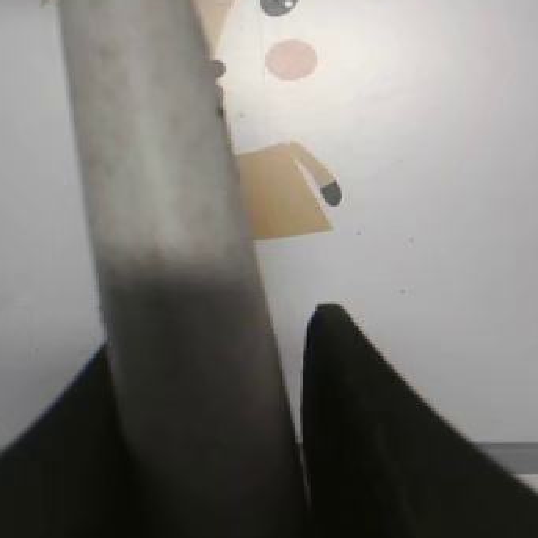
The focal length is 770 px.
What move do the gripper fingers need, in their own frame, to reach the grey blade at pixel (160, 204)? I need it in centimetres. Answer in a sentence.

That's 0.9 centimetres left, 3.8 centimetres up and 2.2 centimetres back.

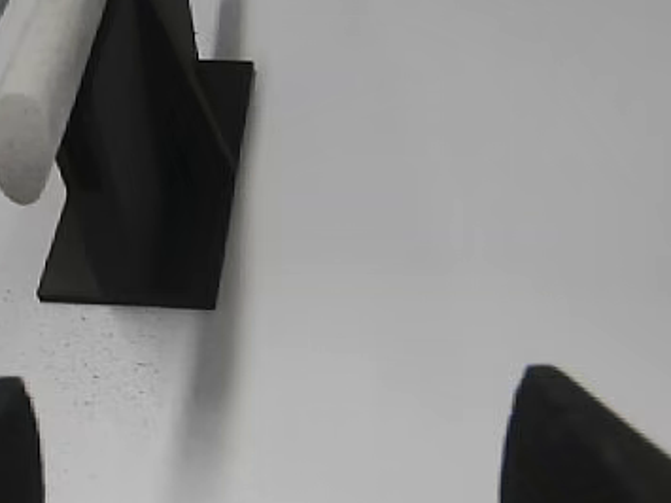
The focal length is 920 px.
What move do the gripper fingers need, in their own frame, to reach the knife? I need it in centimetres. Answer in a sentence.

That's 6.1 centimetres left, 1.7 centimetres up and 19.1 centimetres forward.

